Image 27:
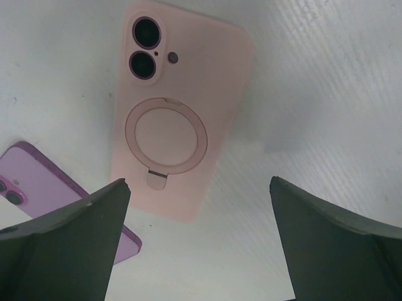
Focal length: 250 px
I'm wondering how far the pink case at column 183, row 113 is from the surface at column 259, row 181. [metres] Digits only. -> 0.077
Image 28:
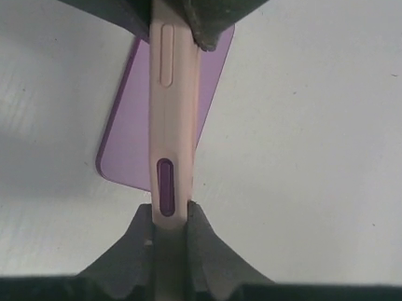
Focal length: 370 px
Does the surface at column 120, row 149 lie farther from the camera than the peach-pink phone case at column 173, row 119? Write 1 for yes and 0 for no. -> 1
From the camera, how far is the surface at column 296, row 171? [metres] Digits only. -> 0.355
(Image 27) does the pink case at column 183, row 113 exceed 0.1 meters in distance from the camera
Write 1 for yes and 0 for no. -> 1
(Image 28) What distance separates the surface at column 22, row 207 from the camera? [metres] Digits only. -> 0.218
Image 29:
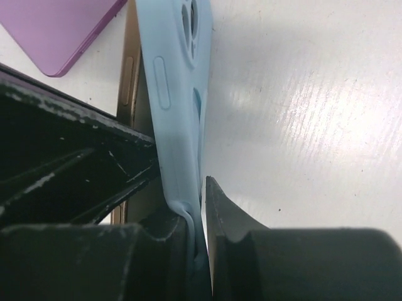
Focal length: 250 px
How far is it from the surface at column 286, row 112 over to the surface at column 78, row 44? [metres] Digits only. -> 0.150
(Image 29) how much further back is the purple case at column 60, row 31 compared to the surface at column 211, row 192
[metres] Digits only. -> 0.058
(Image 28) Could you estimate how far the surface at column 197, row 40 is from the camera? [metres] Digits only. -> 0.118
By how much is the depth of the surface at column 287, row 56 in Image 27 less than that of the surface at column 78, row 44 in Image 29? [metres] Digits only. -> 0.034
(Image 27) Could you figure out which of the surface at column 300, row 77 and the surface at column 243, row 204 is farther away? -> surface at column 243, row 204
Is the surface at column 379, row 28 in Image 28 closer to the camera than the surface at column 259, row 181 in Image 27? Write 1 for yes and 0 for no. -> 0
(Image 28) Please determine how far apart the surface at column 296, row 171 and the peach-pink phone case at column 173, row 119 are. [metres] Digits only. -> 0.264
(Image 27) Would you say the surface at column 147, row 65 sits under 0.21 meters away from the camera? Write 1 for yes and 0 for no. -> 1
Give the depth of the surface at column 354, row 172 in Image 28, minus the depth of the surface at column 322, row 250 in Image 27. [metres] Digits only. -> 0.321
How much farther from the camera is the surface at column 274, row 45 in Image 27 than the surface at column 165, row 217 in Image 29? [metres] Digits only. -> 0.049
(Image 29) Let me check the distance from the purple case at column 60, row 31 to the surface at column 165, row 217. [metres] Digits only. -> 0.164
